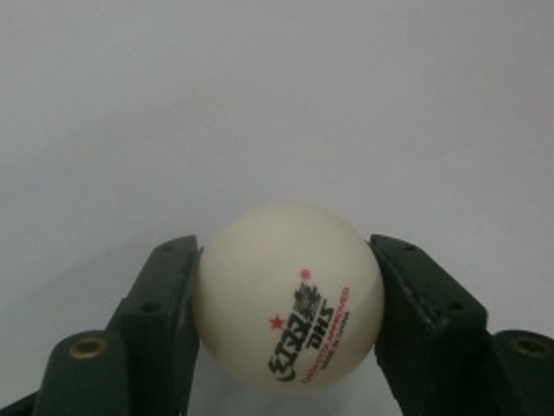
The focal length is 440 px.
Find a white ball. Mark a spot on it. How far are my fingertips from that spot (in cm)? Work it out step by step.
Where the fingertips would meet: at (278, 274), depth ≈ 11.4 cm
White ball: at (290, 284), depth ≈ 6.9 cm
Ahead = object depth - fingertip depth = 6.9 - 11.4 = -4.5 cm
Right of the fingertips ≈ -0.2 cm
Down from the fingertips ≈ -0.1 cm
Distance = √(ahead² + right² + down²) = √((-4.5)² + (-0.2)² + (-0.1)²) = 4.5 cm
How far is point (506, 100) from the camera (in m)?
0.20
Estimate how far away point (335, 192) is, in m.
0.16
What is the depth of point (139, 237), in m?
0.14
